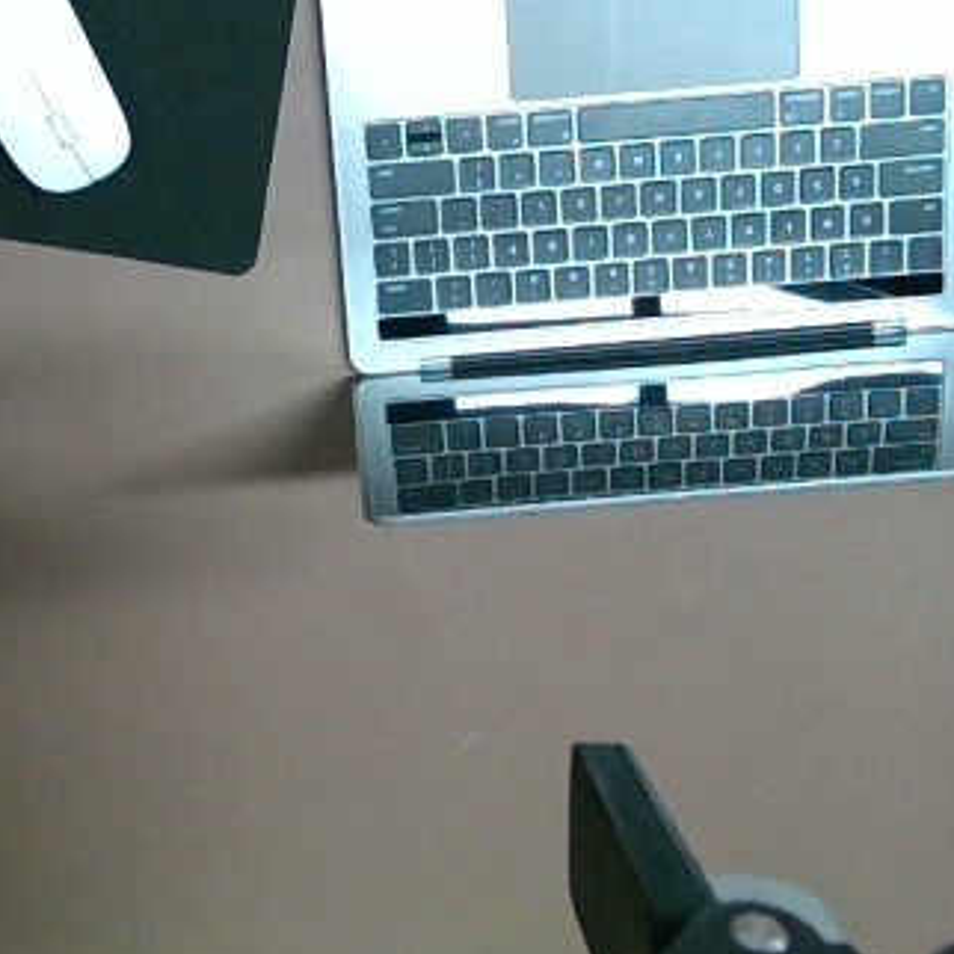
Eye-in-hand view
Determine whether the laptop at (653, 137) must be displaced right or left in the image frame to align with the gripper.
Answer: left
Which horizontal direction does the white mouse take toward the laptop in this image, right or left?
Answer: right
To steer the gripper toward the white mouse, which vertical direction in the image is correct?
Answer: up
